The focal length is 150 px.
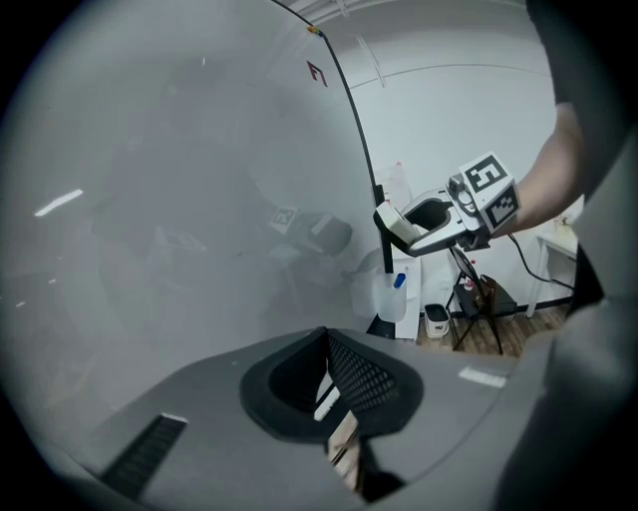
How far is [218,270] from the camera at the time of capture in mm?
103

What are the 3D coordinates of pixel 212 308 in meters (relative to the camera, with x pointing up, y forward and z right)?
(-0.042, 0.097, -0.082)

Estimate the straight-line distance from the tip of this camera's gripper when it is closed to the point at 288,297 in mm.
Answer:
63

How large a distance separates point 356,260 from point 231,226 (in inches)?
8.58

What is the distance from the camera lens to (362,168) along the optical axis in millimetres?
310

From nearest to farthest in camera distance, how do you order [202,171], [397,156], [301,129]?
[202,171] < [301,129] < [397,156]

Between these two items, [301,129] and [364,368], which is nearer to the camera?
[364,368]

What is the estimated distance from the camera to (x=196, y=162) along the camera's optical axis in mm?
85

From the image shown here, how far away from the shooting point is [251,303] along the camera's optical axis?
12.3cm

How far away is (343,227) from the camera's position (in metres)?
0.24

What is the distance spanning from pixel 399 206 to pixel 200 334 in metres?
1.08

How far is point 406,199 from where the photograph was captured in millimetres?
885

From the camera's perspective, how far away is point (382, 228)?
21.5 cm

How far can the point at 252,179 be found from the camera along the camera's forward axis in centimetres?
12.3

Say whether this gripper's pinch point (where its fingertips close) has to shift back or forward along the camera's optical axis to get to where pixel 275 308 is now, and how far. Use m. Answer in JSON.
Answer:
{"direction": "forward", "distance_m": 0.032}

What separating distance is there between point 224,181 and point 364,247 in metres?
0.27

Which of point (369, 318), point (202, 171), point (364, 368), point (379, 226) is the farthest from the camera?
point (369, 318)

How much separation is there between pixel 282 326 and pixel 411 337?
1372mm

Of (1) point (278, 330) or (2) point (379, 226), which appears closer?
(1) point (278, 330)

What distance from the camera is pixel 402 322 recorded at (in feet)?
3.46

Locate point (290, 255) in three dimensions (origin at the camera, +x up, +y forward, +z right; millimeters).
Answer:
(0, 159, -32)

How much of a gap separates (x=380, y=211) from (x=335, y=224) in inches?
2.97

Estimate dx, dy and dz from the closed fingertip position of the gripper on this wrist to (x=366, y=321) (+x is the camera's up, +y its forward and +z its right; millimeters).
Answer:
(-98, 205, 95)

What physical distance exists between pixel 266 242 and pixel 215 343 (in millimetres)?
98

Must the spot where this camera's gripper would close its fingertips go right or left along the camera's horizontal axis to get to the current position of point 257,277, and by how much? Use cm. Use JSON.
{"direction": "left", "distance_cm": 6.4}

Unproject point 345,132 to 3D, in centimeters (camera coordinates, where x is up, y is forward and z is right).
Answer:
(25.3, 26.0, 5.1)

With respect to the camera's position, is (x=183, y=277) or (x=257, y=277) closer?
(x=183, y=277)
